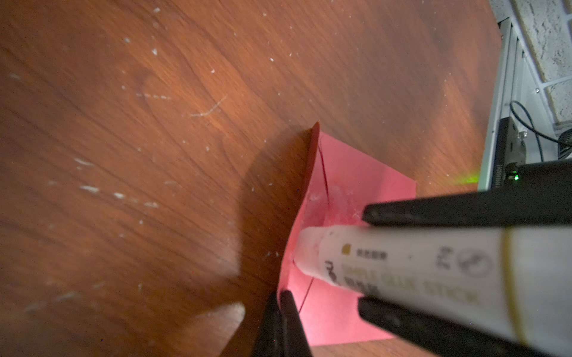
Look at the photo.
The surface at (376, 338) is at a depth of 5.1 inches.
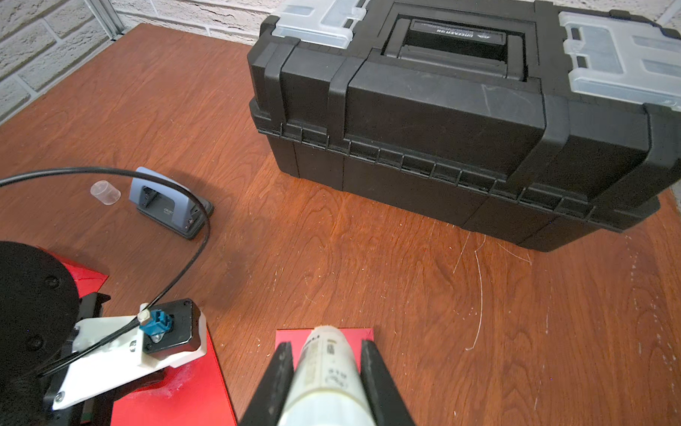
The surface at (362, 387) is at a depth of 2.6 inches.
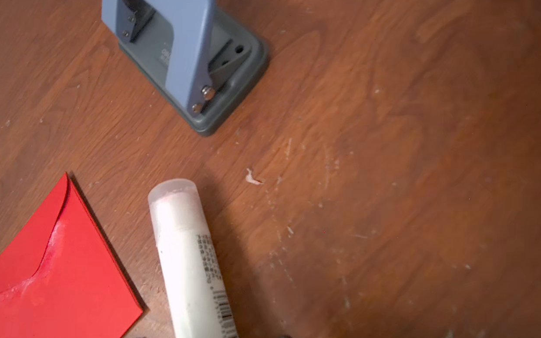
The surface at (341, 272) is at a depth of 4.9 inches.
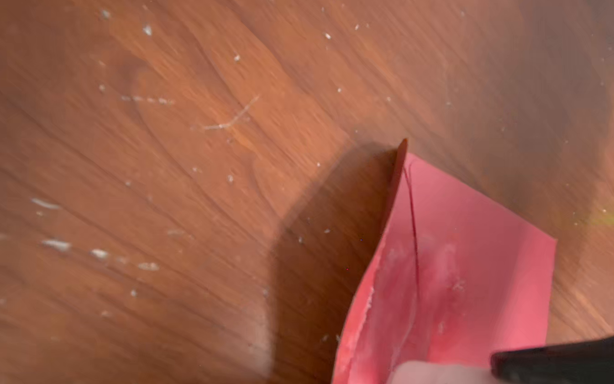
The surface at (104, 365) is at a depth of 3.0 inches.
